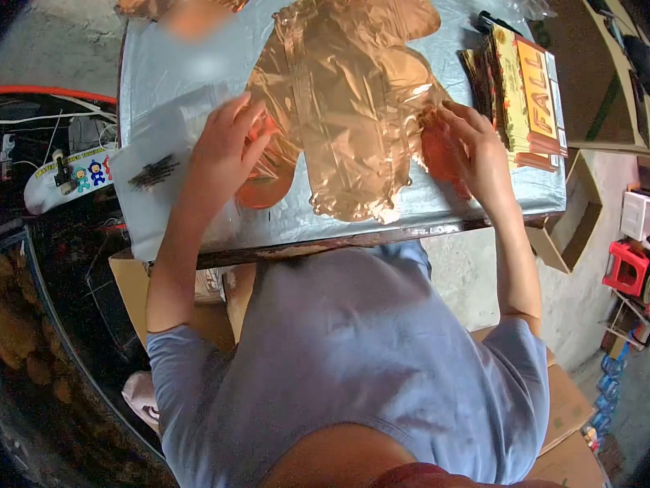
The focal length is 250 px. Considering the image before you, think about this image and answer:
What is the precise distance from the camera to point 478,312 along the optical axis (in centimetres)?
121.6

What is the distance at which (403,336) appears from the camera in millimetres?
213

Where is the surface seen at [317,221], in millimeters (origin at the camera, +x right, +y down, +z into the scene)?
(-12, -34, 374)

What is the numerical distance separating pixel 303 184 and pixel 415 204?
171 millimetres

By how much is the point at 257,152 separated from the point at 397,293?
228 mm

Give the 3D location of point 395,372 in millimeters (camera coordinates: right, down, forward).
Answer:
(60, 111, 189)

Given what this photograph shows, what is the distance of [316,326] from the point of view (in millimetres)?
240

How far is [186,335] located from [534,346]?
0.447 m

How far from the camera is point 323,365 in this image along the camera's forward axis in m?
0.207

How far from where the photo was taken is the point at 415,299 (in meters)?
0.247

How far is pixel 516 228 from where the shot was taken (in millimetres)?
252

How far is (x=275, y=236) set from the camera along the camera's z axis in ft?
1.257

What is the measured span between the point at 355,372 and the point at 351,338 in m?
0.035

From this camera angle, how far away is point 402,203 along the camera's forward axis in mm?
358

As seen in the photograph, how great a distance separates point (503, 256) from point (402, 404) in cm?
24.4

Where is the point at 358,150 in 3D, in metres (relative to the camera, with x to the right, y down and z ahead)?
(0.048, -0.135, 0.343)

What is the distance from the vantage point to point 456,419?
0.484 feet
